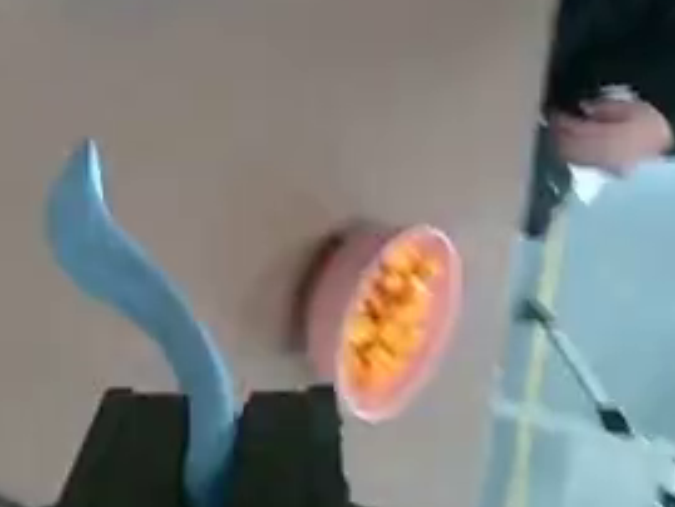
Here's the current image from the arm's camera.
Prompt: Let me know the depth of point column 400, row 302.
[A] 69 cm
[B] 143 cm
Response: [A]

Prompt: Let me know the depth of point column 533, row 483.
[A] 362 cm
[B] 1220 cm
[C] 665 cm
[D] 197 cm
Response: [A]

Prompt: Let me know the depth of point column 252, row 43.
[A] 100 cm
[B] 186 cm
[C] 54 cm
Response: [C]

